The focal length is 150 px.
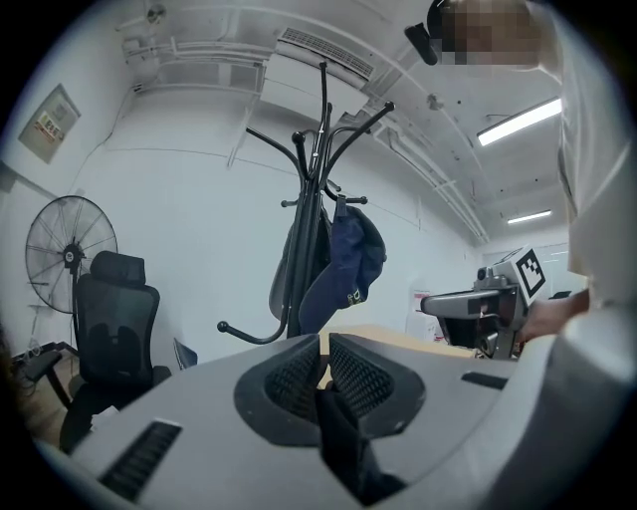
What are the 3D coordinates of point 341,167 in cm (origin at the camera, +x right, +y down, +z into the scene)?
(26.5, -110.2, 168.0)

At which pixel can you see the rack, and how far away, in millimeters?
[318, 190], 304 millimeters

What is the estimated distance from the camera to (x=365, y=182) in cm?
182.1

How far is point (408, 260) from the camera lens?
198.4 centimetres

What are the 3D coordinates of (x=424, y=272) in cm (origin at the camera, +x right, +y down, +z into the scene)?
(168.2, 24.6, 213.9)

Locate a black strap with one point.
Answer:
[343, 451]

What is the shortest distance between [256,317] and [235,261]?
0.460m

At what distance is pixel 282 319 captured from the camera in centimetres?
27.4

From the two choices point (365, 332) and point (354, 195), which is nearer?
point (365, 332)

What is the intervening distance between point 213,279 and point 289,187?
3.394ft

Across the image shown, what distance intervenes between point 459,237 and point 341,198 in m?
4.627

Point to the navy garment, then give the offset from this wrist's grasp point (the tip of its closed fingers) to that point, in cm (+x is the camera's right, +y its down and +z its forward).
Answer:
[345,262], offset (3.8, -4.4, 15.9)

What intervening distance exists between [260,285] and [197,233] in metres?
0.641

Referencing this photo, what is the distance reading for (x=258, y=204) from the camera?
1.196m

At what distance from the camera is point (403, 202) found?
213.4 centimetres

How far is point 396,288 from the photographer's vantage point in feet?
5.905

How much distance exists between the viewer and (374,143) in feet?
6.374

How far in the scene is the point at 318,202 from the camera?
30.3cm

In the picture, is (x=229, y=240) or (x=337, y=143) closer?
(x=229, y=240)

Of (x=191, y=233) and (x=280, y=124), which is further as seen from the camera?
(x=280, y=124)
